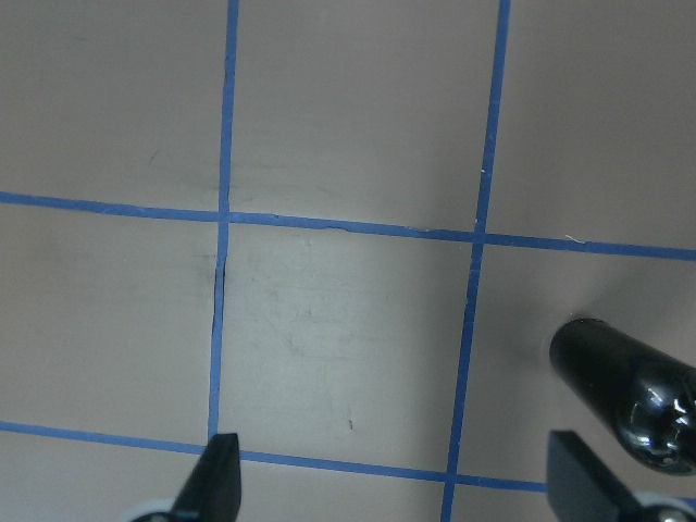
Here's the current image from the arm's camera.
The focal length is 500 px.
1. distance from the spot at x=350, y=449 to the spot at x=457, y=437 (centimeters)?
approx. 11 centimeters
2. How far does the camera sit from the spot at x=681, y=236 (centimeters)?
approx. 45 centimeters
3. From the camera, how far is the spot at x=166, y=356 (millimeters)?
approx. 499 millimeters
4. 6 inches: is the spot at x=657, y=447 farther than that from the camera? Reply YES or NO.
YES
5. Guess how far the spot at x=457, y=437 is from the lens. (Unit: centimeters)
approx. 49 centimeters
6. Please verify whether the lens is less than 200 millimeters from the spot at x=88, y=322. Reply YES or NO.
NO
